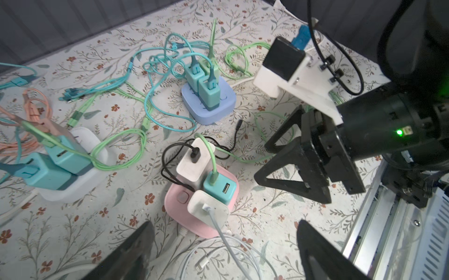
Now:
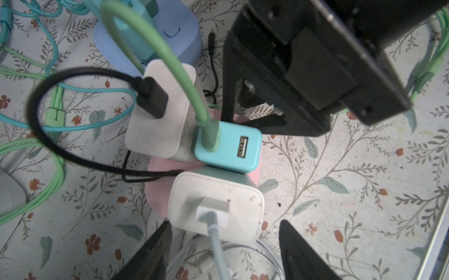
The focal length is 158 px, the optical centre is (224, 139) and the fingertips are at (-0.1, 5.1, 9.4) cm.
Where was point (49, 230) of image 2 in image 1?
[124, 185]
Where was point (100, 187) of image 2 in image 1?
[161, 166]
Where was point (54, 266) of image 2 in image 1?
[122, 207]
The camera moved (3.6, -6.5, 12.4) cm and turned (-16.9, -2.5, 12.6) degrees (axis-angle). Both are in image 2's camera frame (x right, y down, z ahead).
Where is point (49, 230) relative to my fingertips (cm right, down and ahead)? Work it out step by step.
Same point in image 1: (124, 185)
Lens distortion: small
Corrected for the turn = (124, 185) rotated by (16.9, 2.5, -12.6) degrees = (145, 155)
Shift in x = 145 - 49 = 96 px
Pixels from centre = 145 - 224 = -79 px
Depth = (focal length * move right - pixels from centre * move ahead) / shift = (158 * 3.6 - (-79) * 12.4) / 96 = (568.8 - (-979.6)) / 96 = 1548.4 / 96 = 16.1 cm
Right of the camera: about -17.9 cm
Down from the camera: about 8.7 cm
From the fingertips = (right, down, depth) - fingertips = (-17.9, 8.7, 16.1) - (-0.1, 5.1, 9.4) = (-17.8, 3.6, 6.7) cm
Would the fingertips close on that exact spot? no
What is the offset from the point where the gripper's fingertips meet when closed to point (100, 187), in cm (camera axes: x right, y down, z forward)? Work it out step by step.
Same point in image 1: (161, 166)
Lens distortion: small
Corrected for the turn = (161, 166) rotated by (16.9, 2.5, -12.6) degrees = (172, 131)
Shift in x = 172 - 100 = 72 px
Pixels from centre = 172 - 224 = -52 px
Depth = (focal length * move right - pixels from centre * move ahead) / shift = (158 * 3.6 - (-52) * 12.4) / 72 = (568.8 - (-644.8)) / 72 = 1213.6 / 72 = 16.9 cm
Right of the camera: about -13.3 cm
Down from the camera: about 4.7 cm
From the fingertips = (right, down, depth) - fingertips = (-13.3, 4.7, 16.9) - (-0.1, 5.1, 9.4) = (-13.2, -0.4, 7.5) cm
Would the fingertips close on that exact spot? no
